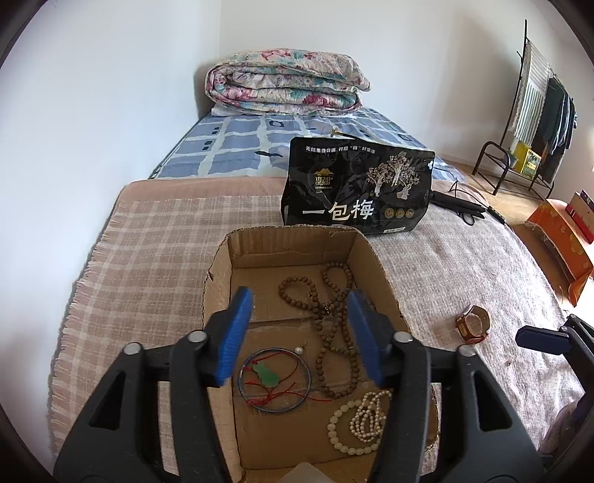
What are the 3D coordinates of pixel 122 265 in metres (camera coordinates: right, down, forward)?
(-0.261, 0.046, 0.265)

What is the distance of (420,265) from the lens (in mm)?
320

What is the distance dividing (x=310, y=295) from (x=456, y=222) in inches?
14.92

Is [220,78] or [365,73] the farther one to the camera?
[365,73]

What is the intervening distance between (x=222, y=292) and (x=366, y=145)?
0.252m

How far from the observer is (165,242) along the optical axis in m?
0.310

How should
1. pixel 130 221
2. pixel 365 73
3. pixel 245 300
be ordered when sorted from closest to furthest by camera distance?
pixel 245 300
pixel 130 221
pixel 365 73

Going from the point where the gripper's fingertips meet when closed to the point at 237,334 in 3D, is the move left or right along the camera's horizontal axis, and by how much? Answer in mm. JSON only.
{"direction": "left", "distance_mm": 25}

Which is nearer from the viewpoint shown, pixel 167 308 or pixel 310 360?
pixel 310 360

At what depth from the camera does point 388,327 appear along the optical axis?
82 mm

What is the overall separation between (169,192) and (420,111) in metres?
1.786

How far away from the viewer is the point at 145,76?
0.371 m

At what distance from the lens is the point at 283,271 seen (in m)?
0.288

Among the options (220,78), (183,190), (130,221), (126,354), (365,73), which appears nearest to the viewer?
(126,354)

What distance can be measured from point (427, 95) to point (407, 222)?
161.8 centimetres

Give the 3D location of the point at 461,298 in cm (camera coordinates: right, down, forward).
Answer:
(24.8, 9.7, 27.4)

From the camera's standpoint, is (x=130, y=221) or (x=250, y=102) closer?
(x=130, y=221)

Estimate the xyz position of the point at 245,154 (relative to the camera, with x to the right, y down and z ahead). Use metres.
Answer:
(-0.142, -0.213, 0.577)

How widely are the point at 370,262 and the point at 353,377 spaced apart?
12.8 cm

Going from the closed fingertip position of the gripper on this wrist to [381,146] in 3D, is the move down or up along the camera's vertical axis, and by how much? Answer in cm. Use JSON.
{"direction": "up", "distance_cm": 15.2}

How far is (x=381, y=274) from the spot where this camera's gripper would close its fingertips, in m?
0.131

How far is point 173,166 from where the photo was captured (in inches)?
20.71

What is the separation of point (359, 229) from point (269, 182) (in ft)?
0.681

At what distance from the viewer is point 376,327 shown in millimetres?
84

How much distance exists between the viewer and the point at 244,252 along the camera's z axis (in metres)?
0.276

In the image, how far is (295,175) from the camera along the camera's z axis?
0.280 meters

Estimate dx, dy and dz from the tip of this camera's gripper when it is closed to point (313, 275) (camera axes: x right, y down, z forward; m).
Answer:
(0.020, 0.018, 0.158)
